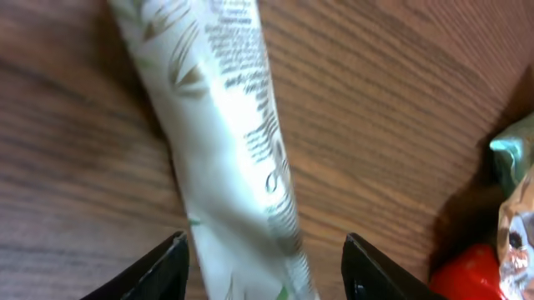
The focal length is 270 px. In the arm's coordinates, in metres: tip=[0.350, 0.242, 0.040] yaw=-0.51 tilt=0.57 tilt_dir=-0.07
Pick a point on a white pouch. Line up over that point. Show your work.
White pouch: at (234, 142)
Where the gripper would land: (253, 238)
Offset right in the image ≈ -0.008 m
Offset up in the image ≈ 0.038 m
Image right, in the arm's axes = (cos(yaw), sin(yaw)) = (cos(-0.51), sin(-0.51)) = (0.873, -0.488)
Image up, in the arm's axes = (-sin(yaw), cos(yaw)) = (0.488, 0.873)
Move = offset right × image right + offset up × image up = -0.008 × (0.873, -0.488) + 0.038 × (0.488, 0.873) = (0.012, 0.037) m
New position = tip + move = (0.350, 0.242) + (0.012, 0.037) = (0.362, 0.279) m
Length of the move = √(0.012² + 0.037²) = 0.039 m
Lined up to begin with (within 0.02 m)? 0.039 ≥ 0.02, so no
